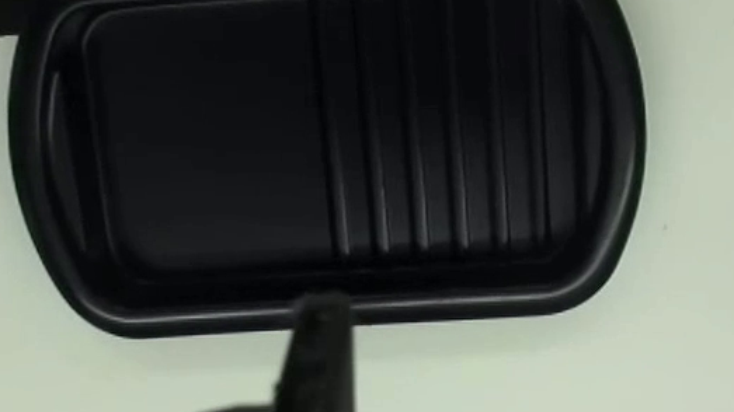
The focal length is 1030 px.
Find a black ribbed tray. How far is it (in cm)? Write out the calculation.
Position in the image: (313, 119)
Opposite edges: (13, 165), (643, 116)
Apparent size = √((643 - 13)² + (165 - 116)²) = 632 px
Physical size ≈ 25.7 cm
Distance from the camera = focal length · physical size / apparent size = 1030 · 25.7 / 632 = 41.9 cm
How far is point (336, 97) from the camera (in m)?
0.437
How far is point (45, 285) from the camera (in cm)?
46.4
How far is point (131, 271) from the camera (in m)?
0.459
